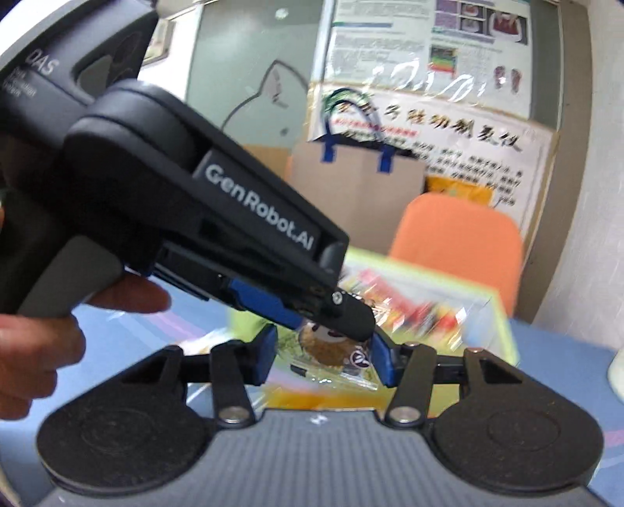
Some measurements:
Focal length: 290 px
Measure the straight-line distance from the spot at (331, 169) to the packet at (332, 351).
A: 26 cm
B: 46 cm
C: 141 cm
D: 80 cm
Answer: D
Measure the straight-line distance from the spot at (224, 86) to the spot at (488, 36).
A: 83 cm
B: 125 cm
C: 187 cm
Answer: B
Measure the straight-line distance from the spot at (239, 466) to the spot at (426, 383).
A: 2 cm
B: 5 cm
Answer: B
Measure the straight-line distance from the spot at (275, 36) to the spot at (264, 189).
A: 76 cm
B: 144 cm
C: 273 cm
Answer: B
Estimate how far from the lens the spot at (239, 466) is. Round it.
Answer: 4 cm.
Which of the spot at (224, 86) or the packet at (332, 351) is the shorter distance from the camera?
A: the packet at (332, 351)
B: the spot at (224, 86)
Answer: A
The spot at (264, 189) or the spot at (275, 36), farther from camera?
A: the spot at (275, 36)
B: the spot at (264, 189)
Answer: A
